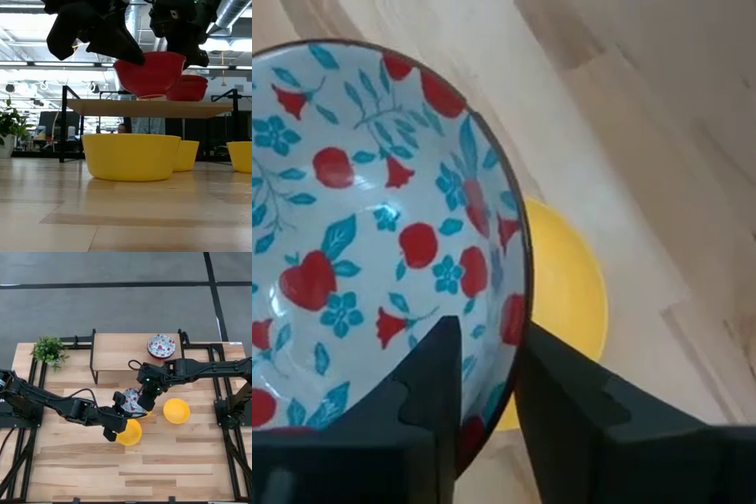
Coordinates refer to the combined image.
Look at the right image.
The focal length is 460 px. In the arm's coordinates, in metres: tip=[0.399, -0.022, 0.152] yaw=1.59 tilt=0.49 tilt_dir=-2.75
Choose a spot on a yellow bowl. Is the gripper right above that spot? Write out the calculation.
Yellow bowl: pixel (566, 286)
Going straight down, the gripper lands at: (489, 330)
Error right in the image: about 0.030 m
Error up in the image: about 0.014 m
Image right, in the arm's axes = (cos(yaw), sin(yaw)) = (cos(1.59), sin(1.59)) = (-0.019, 1.000)
Image up, in the arm's axes = (-sin(yaw), cos(yaw)) = (-1.000, -0.019)
Move = error right * image right + error up * image up = 0.030 * (-0.019, 1.000) + 0.014 * (-1.000, -0.019) = (-0.015, 0.030) m
New position = tip + move = (0.399, -0.022) + (-0.015, 0.030) = (0.384, 0.008) m
Distance to move = sqrt((-0.015)^2 + 0.030^2) = 0.034 m
Lined up (within 0.02 m)? 0.034 >= 0.02, so no
